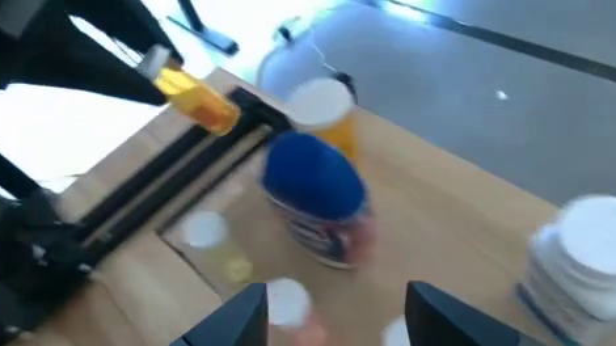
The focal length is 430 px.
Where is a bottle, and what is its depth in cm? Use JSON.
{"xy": [313, 185], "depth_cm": 22.7}
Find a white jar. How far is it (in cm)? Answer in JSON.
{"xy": [599, 256], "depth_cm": 17.3}
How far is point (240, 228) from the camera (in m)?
0.334
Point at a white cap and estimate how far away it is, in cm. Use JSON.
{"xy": [319, 102], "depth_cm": 29.3}
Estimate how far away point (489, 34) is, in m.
1.814
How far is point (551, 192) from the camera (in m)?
1.346
